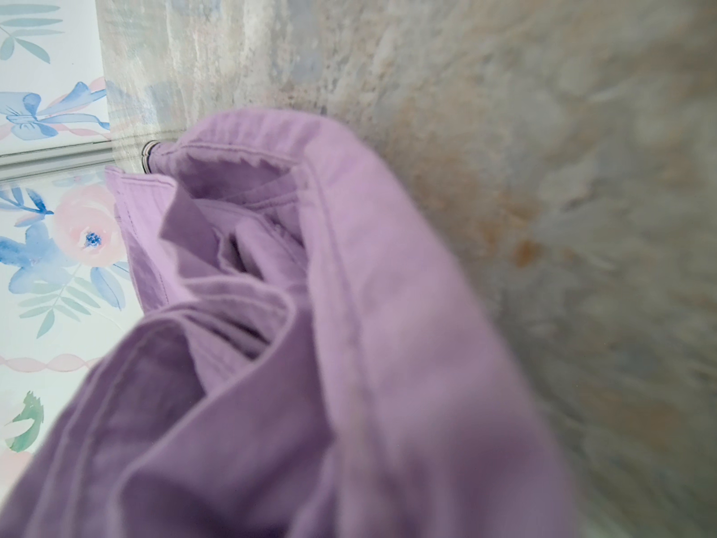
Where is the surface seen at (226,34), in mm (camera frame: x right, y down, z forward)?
(-49, -80, 106)

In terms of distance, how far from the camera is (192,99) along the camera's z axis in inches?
5.94

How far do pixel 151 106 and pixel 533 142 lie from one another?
0.261m

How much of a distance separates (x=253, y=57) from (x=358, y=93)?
5.1 centimetres

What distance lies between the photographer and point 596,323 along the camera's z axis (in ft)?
0.171

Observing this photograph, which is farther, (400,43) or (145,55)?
(145,55)

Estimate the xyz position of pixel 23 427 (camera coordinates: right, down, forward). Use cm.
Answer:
(-55.2, 24.4, 45.0)

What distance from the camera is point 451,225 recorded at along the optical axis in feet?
0.215

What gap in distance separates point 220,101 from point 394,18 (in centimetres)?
9.9

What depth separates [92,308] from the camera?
20.65 inches

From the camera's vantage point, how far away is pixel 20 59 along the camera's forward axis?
0.295 meters

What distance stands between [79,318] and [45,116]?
0.318m

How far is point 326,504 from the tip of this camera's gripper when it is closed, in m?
0.037

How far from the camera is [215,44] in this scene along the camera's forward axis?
0.373 feet

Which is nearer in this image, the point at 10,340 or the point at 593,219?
the point at 593,219

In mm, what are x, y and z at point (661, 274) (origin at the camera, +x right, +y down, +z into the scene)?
(41, 1, 45)

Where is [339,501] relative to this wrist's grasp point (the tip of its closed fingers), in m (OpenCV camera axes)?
(0.004, -0.009, -0.038)

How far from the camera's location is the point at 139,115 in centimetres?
25.4

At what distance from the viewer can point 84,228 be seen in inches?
20.70

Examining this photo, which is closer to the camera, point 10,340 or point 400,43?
point 400,43

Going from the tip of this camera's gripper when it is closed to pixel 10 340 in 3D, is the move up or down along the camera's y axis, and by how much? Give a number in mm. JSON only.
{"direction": "down", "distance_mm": 59}

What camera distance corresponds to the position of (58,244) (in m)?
0.501

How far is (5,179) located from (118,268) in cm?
20.6

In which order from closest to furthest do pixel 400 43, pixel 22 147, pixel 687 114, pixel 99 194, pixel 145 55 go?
pixel 687 114
pixel 400 43
pixel 145 55
pixel 22 147
pixel 99 194

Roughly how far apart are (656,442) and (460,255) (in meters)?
0.041

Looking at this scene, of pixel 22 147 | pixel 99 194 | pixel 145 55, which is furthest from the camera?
pixel 99 194

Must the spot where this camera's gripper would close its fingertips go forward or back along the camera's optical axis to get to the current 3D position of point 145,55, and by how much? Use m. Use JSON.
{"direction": "forward", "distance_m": 0.089}
